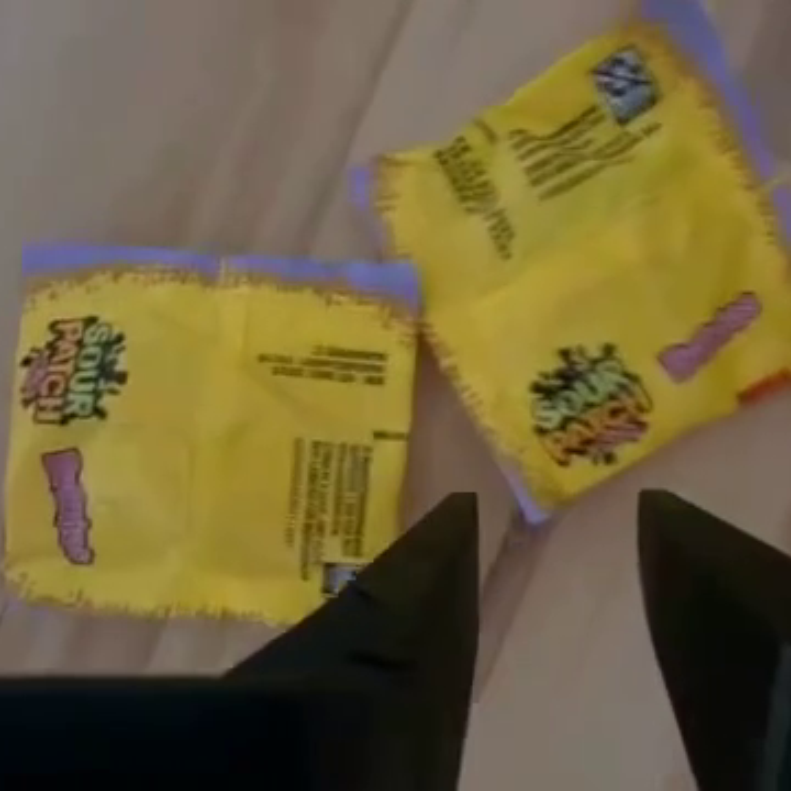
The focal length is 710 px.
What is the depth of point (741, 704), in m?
0.071
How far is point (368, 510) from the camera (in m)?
0.141
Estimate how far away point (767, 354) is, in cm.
14.0
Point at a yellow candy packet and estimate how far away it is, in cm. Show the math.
Pixel: (212, 409)
Edge pixels: (11, 422), (406, 447)
Span in pixels = √((406 - 11)² + (447 - 422)²) = 396 px
Real span ≈ 7.9 cm
Distance from the camera = focal length · real span / span in pixels = 710 · 7.9 / 396 = 14.2 cm
